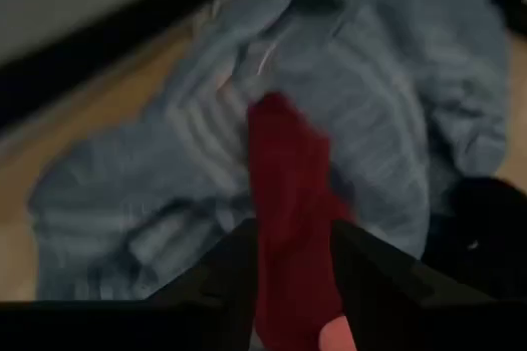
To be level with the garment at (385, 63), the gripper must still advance 14 cm.
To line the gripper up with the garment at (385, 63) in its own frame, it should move 7 cm right and 5 cm up.
